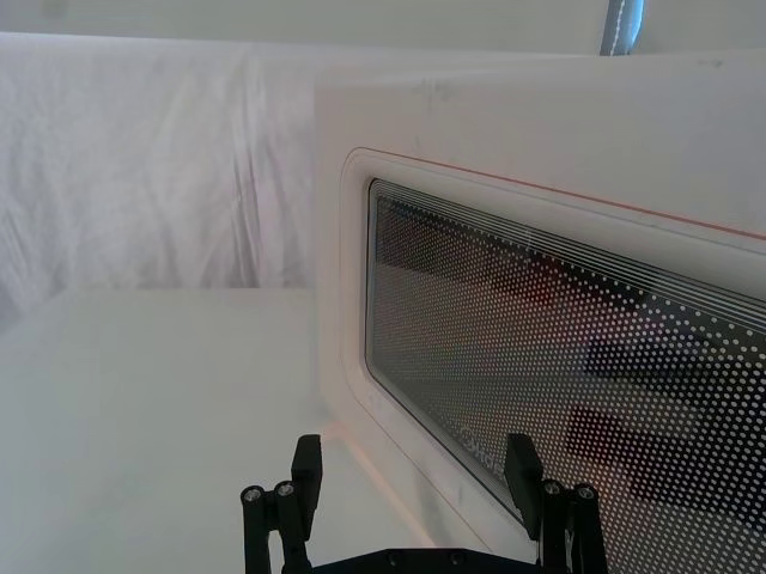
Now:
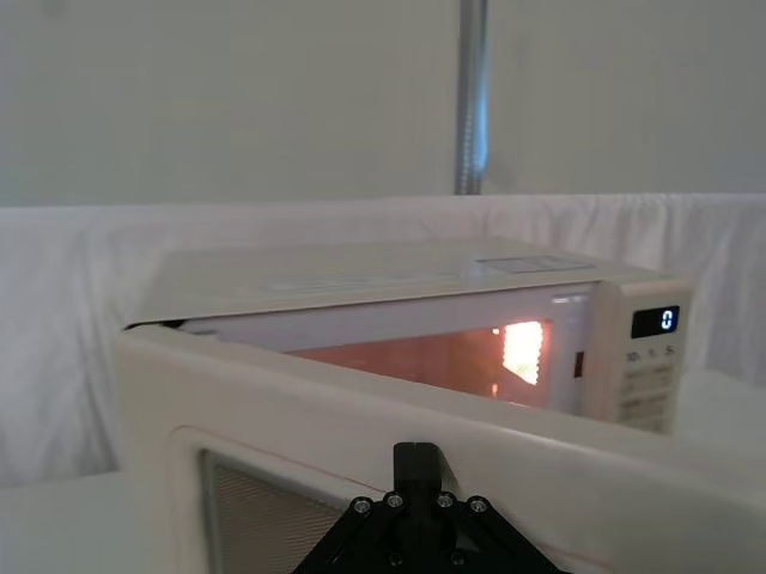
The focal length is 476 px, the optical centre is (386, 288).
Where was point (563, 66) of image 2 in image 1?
out of view
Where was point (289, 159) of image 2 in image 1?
[425, 21]
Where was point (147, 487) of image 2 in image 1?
[337, 214]
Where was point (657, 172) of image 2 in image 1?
out of view
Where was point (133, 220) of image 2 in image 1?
[287, 56]
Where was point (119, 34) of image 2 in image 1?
out of view
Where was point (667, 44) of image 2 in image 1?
out of view
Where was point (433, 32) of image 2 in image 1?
out of view
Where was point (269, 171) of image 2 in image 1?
[405, 33]
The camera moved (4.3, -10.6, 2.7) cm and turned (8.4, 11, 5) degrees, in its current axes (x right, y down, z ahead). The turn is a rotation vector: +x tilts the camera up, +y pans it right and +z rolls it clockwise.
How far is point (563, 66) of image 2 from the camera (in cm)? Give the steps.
Match in image 1: out of view, so can't triangulate
Estimated depth: about 95.4 cm
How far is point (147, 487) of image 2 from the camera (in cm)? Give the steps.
Match in image 1: (337, 214)
Lens distortion: small
Without the rotation = (337, 214) rotated by (-8.4, -11, -5) degrees = (239, 292)
Parallax in y = 292 - 487 = -195 px
Pixels from centre = 292 - 288 = 4 px
Depth = (focal length * move down - pixels from centre * move ahead) / parallax = (476 * (-10.6) - 4 * 2.7) / (-195) = (-5045.6 - 10.8) / (-195) = -5056.4 / (-195) = 25.9 cm
